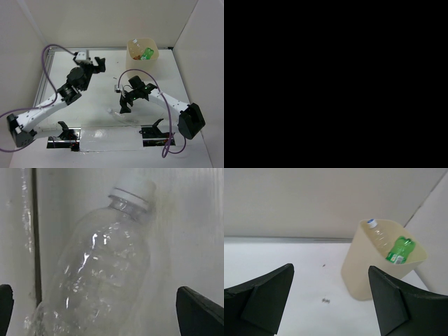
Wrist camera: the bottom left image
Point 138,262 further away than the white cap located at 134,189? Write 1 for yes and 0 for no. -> 1
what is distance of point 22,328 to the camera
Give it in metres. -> 0.28 metres.
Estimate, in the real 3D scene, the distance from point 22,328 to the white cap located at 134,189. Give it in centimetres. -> 17 centimetres.
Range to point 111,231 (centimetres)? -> 23 centimetres.
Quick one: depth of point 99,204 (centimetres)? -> 26 centimetres.
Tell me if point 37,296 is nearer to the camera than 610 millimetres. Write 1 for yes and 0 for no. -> 1
